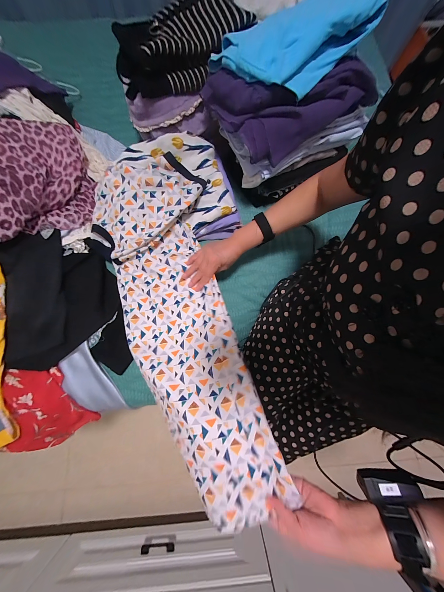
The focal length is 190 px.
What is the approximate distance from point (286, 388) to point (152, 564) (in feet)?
2.57

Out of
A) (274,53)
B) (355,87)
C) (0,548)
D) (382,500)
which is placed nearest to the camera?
(382,500)

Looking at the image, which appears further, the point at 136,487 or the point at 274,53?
the point at 136,487

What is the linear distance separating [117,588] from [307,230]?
1.18 meters

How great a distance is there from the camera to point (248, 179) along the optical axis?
49.0 cm

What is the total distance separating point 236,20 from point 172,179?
0.35 meters

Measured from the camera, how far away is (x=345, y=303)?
0.777ft

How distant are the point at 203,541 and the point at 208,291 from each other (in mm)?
926

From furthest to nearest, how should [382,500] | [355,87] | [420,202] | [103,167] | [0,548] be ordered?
[0,548]
[103,167]
[355,87]
[382,500]
[420,202]

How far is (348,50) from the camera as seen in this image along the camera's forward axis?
14.66 inches

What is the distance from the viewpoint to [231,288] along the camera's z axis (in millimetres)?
514

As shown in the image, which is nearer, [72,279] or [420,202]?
[420,202]

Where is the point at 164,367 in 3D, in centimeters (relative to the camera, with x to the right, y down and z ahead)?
(-12.3, 15.4, 41.2)

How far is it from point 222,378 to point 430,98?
41.7 cm

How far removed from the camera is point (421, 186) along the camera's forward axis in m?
0.17

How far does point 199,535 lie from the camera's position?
2.331 feet

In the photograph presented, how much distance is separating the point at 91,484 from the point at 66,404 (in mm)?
746

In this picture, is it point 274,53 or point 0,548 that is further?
point 0,548

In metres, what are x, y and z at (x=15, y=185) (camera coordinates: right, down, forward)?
(-0.458, -0.246, 0.425)

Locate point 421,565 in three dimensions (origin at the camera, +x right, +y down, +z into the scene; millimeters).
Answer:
(241, 326, 232)

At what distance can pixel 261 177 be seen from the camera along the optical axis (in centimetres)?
47.1

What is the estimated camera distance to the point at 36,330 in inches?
16.73

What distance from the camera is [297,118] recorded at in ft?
1.25
